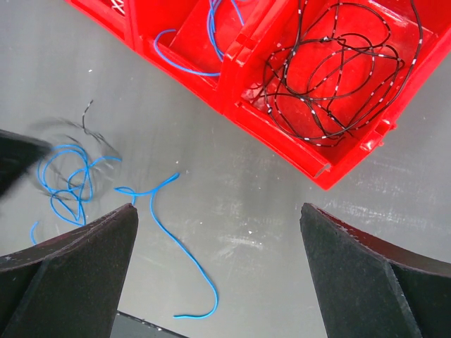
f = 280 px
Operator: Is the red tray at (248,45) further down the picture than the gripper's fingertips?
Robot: No.
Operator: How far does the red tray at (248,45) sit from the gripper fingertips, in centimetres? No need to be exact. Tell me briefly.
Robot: I'd put it at 13 centimeters.
